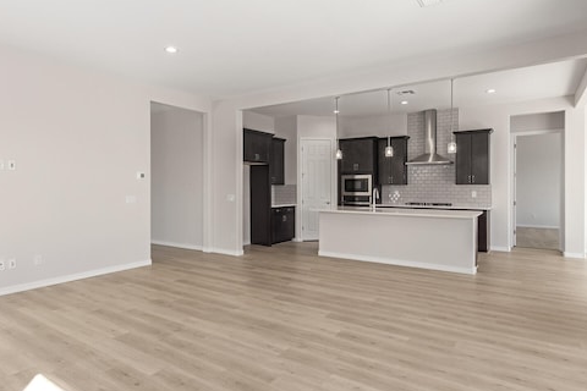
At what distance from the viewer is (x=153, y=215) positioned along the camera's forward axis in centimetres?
861

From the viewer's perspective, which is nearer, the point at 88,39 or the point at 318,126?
the point at 88,39

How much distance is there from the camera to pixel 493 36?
426 centimetres

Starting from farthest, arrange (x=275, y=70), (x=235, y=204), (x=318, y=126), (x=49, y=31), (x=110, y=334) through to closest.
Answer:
1. (x=318, y=126)
2. (x=235, y=204)
3. (x=275, y=70)
4. (x=49, y=31)
5. (x=110, y=334)

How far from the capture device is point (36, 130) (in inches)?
187

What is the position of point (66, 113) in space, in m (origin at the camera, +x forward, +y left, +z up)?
(5.07, 3.10, 1.13)

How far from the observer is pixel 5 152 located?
446 centimetres

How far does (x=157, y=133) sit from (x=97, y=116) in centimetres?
302

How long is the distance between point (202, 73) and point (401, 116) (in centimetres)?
488

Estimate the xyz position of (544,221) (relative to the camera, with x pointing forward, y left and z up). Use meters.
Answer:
(11.57, -7.45, -0.77)

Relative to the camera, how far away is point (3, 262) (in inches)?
176

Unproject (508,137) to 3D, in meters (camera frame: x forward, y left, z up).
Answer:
(7.74, -4.28, 1.17)

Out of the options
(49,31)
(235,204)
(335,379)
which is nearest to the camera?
(335,379)

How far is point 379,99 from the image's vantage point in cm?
721

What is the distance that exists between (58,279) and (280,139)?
5427mm

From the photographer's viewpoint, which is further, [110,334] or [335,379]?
[110,334]

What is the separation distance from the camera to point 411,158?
8.59m

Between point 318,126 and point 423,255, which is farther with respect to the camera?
point 318,126

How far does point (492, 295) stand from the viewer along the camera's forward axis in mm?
4583

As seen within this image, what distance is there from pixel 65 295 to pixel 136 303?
103cm

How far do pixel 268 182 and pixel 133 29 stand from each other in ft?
15.6

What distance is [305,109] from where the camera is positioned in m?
8.10

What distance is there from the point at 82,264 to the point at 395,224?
480 cm
